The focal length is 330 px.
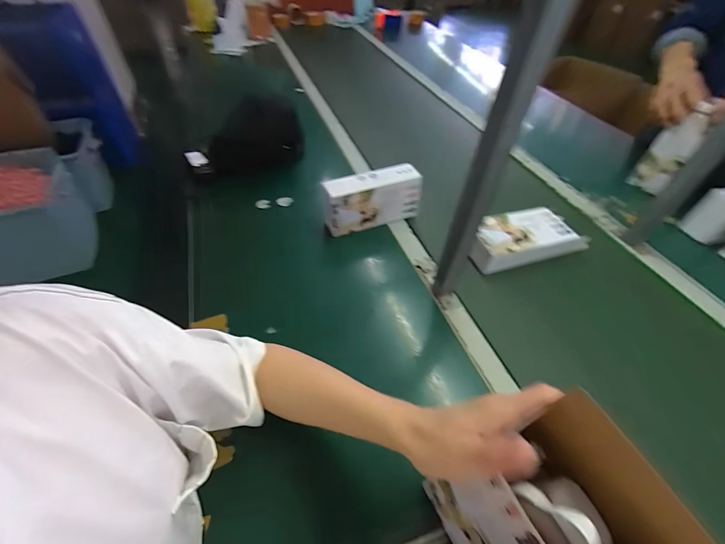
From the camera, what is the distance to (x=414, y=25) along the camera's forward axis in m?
1.847

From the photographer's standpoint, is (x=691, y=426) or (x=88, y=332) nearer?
(x=88, y=332)

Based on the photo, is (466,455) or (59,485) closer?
(59,485)

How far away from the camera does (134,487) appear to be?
225mm

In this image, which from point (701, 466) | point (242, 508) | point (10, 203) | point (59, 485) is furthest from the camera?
point (10, 203)

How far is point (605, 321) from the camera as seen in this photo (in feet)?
1.843

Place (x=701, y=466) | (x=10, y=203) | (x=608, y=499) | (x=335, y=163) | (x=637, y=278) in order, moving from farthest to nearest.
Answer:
(x=10, y=203) → (x=335, y=163) → (x=637, y=278) → (x=701, y=466) → (x=608, y=499)

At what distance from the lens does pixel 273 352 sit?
40.4 centimetres

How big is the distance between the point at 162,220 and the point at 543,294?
2063 mm

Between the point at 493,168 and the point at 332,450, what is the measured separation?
41.4 centimetres

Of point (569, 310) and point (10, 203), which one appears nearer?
point (569, 310)

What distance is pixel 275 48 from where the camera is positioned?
142.9 cm

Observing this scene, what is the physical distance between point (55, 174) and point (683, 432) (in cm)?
213.0

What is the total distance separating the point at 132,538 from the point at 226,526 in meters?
0.196

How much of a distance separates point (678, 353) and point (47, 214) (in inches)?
81.40

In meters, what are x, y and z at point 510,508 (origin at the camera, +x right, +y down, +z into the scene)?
(0.106, 0.169, 0.237)

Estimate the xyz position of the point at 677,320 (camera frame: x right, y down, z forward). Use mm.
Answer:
(498, 77, 525)

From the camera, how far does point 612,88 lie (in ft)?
4.919

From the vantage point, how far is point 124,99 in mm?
1880

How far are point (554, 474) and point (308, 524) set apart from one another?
0.280 m

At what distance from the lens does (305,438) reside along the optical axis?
0.437 metres

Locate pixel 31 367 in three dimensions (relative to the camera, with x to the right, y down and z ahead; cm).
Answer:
(-19.2, 5.5, 19.2)

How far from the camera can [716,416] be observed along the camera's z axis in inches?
18.85
